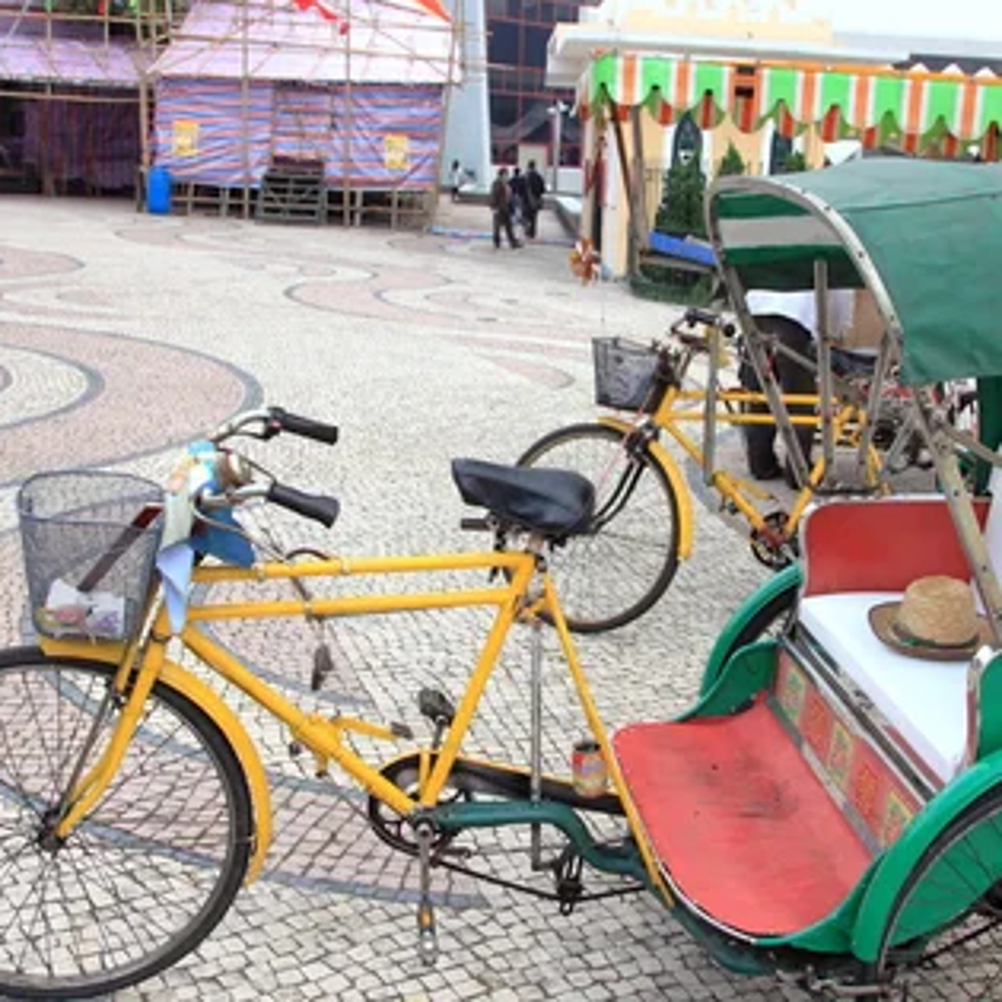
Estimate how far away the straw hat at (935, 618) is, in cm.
336.5
